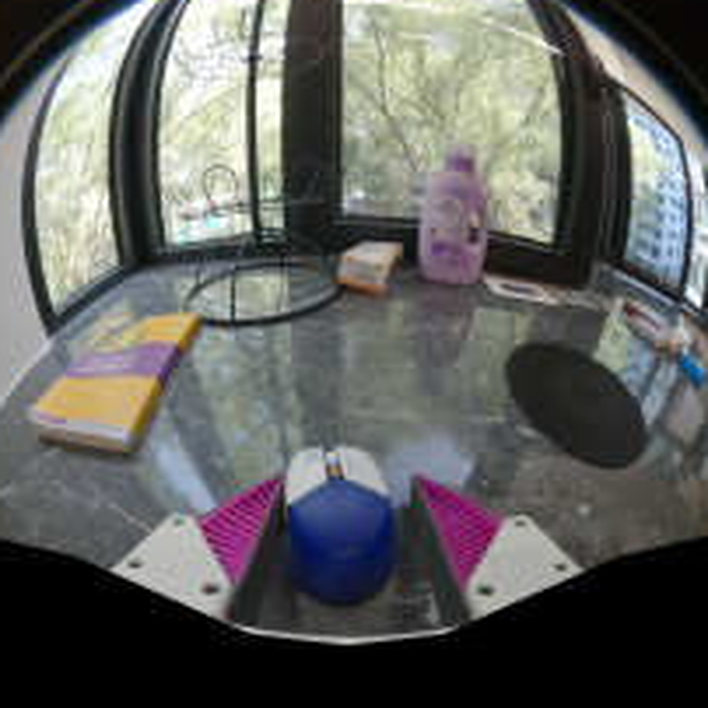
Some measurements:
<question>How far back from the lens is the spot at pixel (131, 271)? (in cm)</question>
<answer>61.7 cm.</answer>
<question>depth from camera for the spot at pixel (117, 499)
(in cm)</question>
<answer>16.1 cm.</answer>
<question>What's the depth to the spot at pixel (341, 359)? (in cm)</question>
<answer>32.8 cm.</answer>
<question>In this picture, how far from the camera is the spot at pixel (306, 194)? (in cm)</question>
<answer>55.9 cm.</answer>
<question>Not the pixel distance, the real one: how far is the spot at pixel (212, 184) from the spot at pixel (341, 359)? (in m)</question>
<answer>0.582 m.</answer>
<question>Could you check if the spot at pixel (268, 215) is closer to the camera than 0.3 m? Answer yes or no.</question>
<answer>No.</answer>
